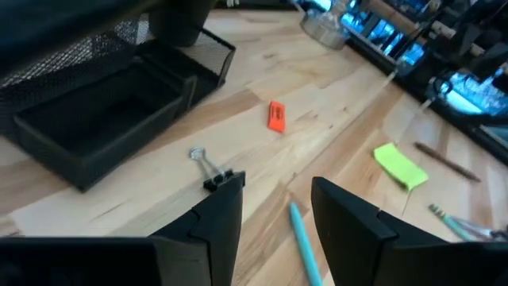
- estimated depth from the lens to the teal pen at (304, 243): 219 mm
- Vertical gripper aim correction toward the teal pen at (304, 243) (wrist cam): down
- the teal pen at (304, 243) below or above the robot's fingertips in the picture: below
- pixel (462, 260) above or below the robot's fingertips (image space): below
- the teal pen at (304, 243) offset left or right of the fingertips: right: 31 mm
